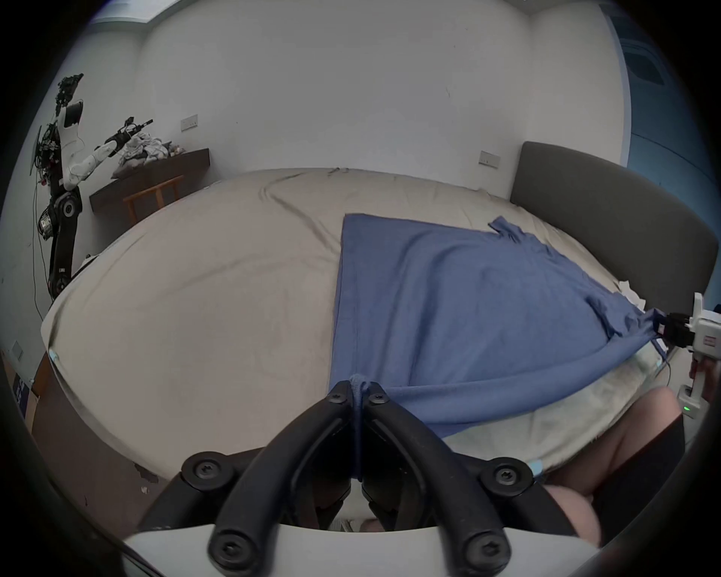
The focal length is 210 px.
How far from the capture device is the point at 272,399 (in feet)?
0.521

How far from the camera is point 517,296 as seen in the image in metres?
0.290

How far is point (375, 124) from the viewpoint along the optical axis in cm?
106.5

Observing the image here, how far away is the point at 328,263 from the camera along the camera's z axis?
1.083 ft

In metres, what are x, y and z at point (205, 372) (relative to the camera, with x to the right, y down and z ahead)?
(-0.154, 0.082, 0.165)

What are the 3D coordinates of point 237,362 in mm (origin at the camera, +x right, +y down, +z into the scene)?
(-122, 72, 181)

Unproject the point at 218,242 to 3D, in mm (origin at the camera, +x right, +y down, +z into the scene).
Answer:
(-297, -99, 375)

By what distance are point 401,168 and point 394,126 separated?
287 mm

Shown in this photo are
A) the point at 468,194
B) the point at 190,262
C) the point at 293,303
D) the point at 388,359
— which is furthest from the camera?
the point at 468,194

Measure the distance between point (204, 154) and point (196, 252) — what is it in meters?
1.364

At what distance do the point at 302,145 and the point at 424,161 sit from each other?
2.635 feet

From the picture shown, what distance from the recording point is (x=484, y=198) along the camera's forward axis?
103.8cm

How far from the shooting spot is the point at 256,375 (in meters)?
0.174

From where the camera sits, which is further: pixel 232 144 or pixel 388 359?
pixel 232 144

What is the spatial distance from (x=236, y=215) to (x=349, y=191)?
1.344 feet

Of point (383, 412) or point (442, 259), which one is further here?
point (442, 259)

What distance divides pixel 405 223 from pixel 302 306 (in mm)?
324

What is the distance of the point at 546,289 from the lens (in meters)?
0.314

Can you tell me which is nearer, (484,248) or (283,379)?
(283,379)

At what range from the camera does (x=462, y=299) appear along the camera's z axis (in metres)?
0.272

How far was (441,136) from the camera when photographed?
109.1cm

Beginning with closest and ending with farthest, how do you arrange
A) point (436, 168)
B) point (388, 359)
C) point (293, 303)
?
point (388, 359) < point (293, 303) < point (436, 168)

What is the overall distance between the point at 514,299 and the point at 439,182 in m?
1.234
